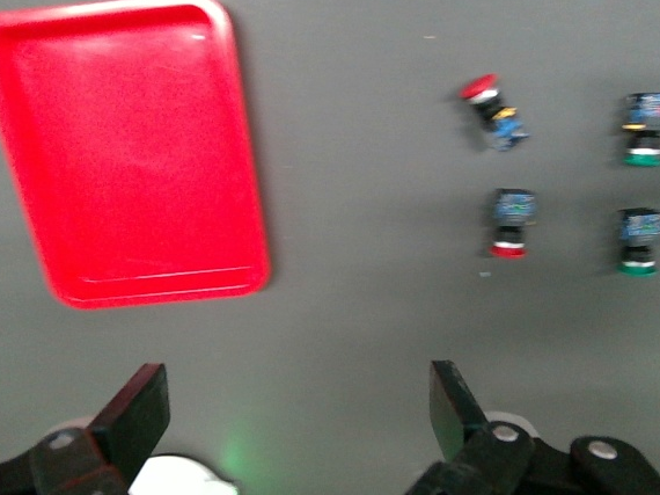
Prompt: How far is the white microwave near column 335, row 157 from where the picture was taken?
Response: I don't see the white microwave anywhere in the frame.

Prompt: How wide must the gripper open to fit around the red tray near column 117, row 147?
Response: It's about 27.1 cm across.

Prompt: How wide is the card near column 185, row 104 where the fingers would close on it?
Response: This image doesn't seem to have a card in it.

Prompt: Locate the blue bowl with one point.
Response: I don't see any blue bowl in this image.

